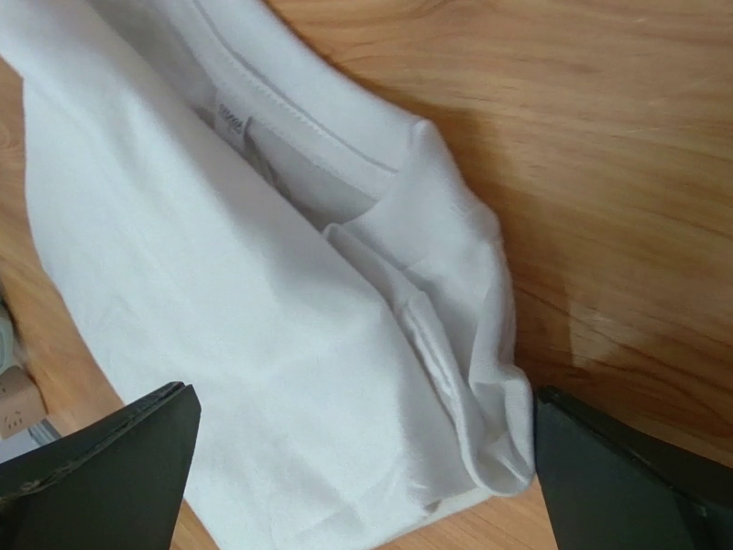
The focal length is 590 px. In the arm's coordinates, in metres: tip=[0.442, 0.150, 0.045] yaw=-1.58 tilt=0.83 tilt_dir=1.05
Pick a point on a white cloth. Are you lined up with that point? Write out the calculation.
White cloth: pixel (267, 239)
Spot straight below the gripper: (396, 374)
Error right in the image ≈ -0.043 m
Error up in the image ≈ 0.029 m
Image right, in the arm's axes = (cos(yaw), sin(yaw)) = (cos(-1.58), sin(-1.58)) = (-0.009, -1.000)
Image up, in the arm's axes = (-sin(yaw), cos(yaw)) = (1.000, -0.009)
Move = error right · image right + error up · image up = -0.043 · (-0.009, -1.000) + 0.029 · (1.000, -0.009) = (0.029, 0.043) m
New position = tip + move = (0.442, 0.150) + (0.029, 0.043) = (0.471, 0.193) m
Length of the move = √(0.029² + 0.043²) = 0.052 m
Lined up (within 0.02 m)? 0.052 ≥ 0.02, so no
